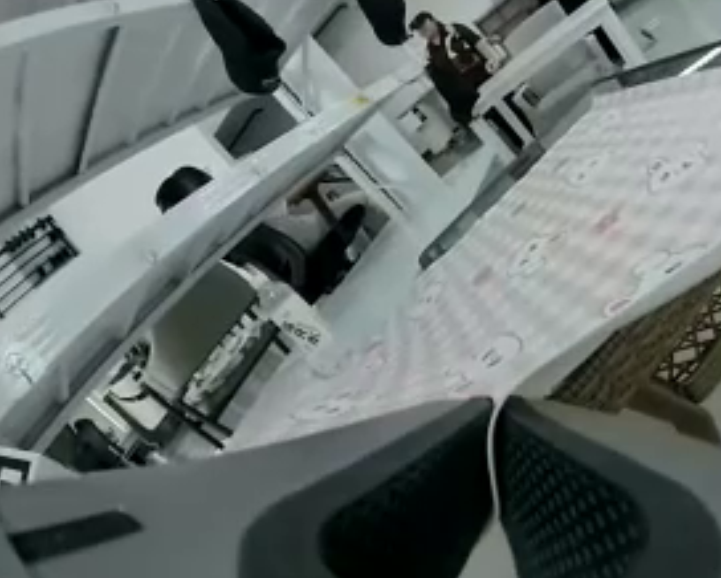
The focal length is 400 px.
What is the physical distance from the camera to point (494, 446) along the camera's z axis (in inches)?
3.96

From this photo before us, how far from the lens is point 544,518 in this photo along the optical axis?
84mm

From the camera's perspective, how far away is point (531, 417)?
0.298 feet

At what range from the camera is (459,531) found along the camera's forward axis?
0.319 feet

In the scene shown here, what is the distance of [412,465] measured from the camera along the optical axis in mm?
82

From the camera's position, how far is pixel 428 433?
0.092m

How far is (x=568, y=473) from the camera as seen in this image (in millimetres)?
75

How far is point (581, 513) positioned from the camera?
7.1cm

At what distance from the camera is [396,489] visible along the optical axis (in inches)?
3.17
